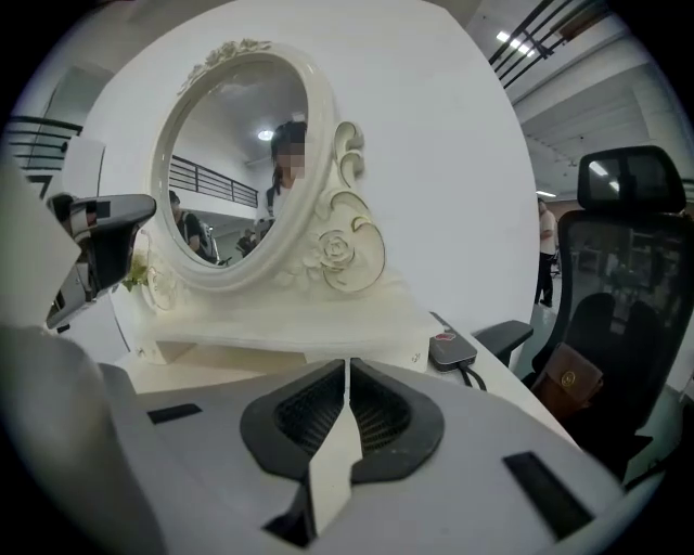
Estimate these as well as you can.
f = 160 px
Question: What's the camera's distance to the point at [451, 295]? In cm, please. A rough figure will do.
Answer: 33 cm, roughly.

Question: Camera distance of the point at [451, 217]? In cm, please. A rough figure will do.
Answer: The camera is 28 cm from the point at [451, 217].

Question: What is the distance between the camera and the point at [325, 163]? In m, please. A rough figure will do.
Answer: Depth: 0.24 m.

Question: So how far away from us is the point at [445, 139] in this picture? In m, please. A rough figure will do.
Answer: The camera is 0.24 m from the point at [445, 139].

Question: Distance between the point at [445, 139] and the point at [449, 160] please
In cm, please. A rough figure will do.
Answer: Around 5 cm.

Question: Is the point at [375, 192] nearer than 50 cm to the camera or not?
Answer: Yes

